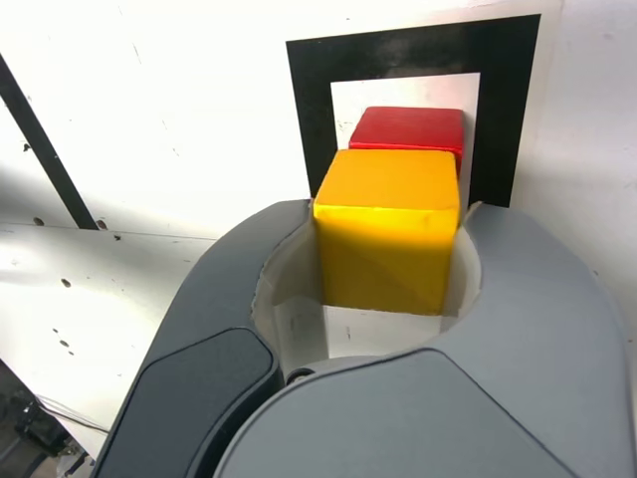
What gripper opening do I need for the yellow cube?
3.6 cm.
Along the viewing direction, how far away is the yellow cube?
10.3 cm.
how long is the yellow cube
5.2 cm.
